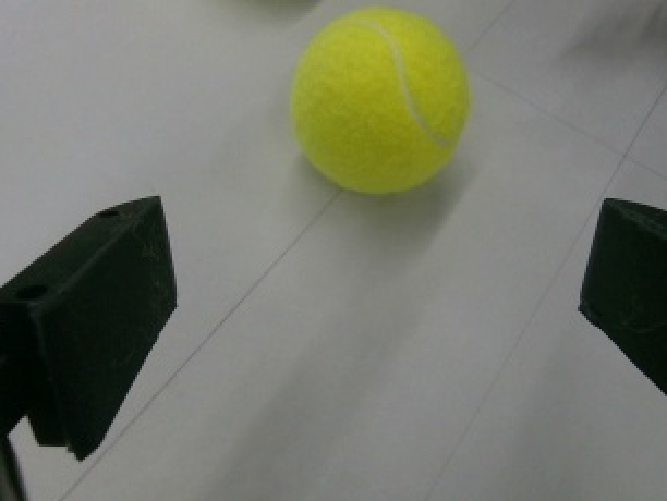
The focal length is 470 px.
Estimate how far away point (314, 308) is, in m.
0.176
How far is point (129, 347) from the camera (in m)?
0.081
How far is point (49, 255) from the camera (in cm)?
7.4
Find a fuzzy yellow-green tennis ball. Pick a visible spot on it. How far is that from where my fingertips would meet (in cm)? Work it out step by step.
Where the fingertips would meet: at (369, 241), depth ≈ 10.8 cm
Fuzzy yellow-green tennis ball: at (378, 92), depth ≈ 14.8 cm
Forward = object depth - fingertip depth = 14.8 - 10.8 = 4.0 cm
Right of the fingertips ≈ 0.5 cm
Down from the fingertips ≈ -4.8 cm
Distance = √(forward² + right² + down²) = √(4.0² + 0.5² + (-4.8)²) = 6.3 cm
